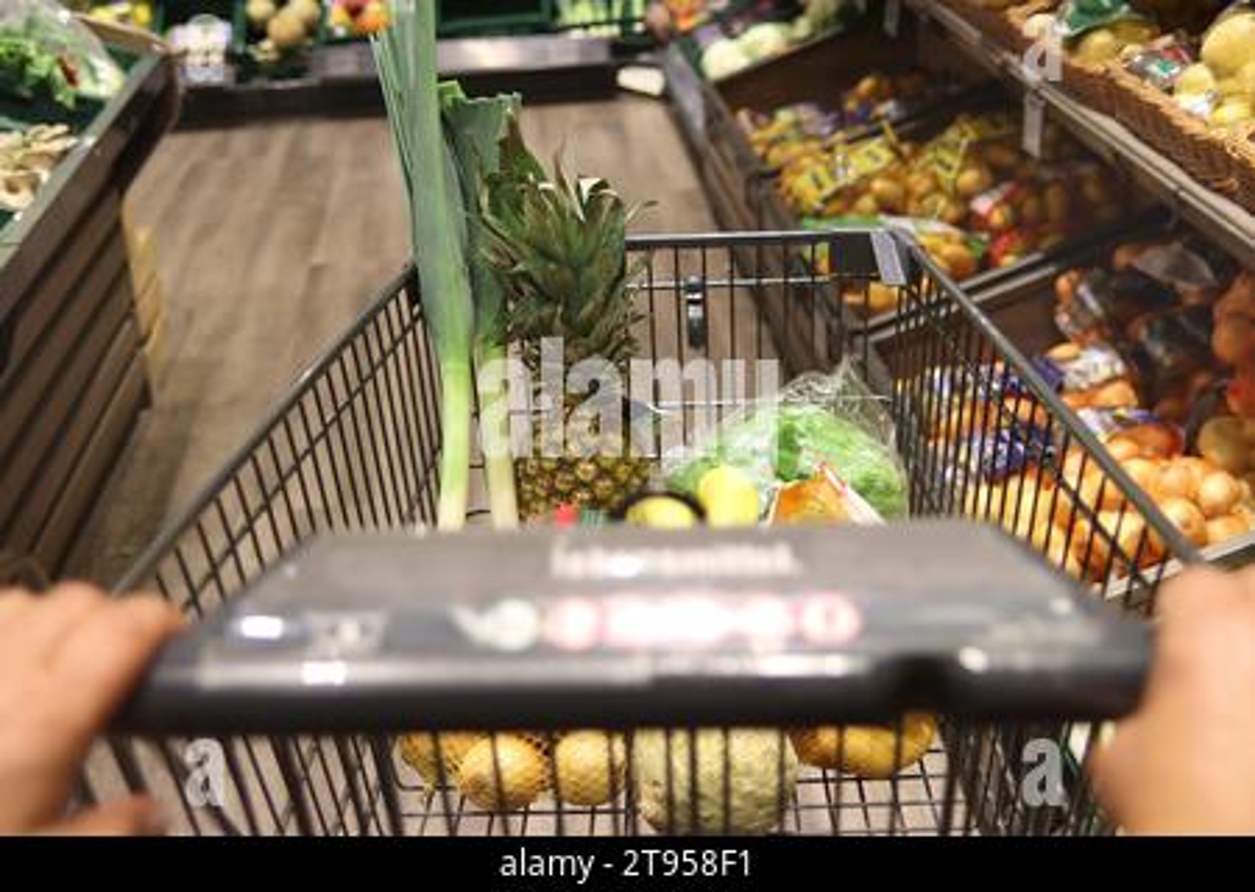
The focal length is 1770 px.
Input: To pick up the pineapple, how wide is it across? Measure in feet.
Output: That'd be about 0.3 ft.
Input: Give me the depth of the yellow fruit seen at column 712, row 779. Measure in feet.
Output: It's roughly 3.8 ft from the lens.
Input: For this image, determine the depth of the pineapple. Measure in feet.
Output: Around 4.6 ft.
Input: I need the length of the pineapple. Measure in feet.
Output: 1.0 ft end to end.
